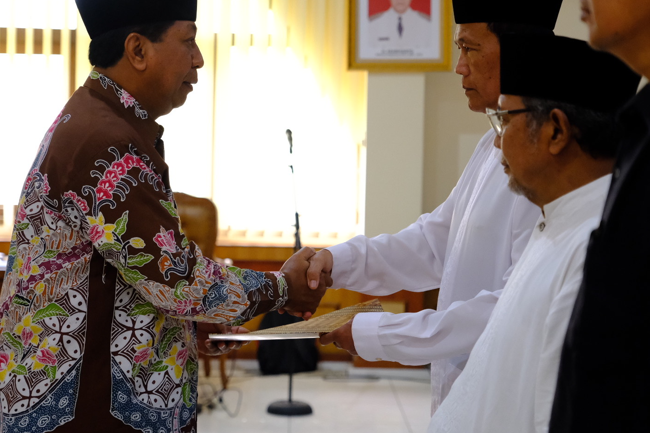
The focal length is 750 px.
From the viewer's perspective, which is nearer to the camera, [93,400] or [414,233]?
[93,400]

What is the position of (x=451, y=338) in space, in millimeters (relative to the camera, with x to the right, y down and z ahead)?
(282, 272, 1692)

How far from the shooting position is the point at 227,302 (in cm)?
154

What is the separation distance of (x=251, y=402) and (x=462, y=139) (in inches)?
94.4

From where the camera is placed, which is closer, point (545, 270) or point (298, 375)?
point (545, 270)

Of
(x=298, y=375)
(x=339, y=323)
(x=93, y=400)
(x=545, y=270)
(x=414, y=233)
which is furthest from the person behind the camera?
(x=298, y=375)

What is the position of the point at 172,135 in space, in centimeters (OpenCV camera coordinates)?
(-117, -62, 570)

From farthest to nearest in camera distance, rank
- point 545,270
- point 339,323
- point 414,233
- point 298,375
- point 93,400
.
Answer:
point 298,375 → point 414,233 → point 339,323 → point 93,400 → point 545,270

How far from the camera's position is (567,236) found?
3.83 ft

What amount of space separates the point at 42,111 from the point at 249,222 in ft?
5.90

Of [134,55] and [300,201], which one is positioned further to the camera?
[300,201]

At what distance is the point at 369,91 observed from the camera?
5317mm

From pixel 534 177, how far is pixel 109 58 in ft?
3.00

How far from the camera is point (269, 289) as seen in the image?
1686mm

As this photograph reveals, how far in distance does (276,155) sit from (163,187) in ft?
13.9

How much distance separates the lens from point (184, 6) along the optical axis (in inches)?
65.1

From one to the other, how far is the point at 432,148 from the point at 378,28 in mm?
954

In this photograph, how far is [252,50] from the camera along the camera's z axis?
5.66 metres

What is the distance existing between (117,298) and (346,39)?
4263mm

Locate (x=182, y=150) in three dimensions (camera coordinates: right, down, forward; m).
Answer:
(-1.10, -0.51, 5.71)

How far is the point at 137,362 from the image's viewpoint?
4.74ft

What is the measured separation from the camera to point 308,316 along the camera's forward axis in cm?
217

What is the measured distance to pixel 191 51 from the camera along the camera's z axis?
1664mm
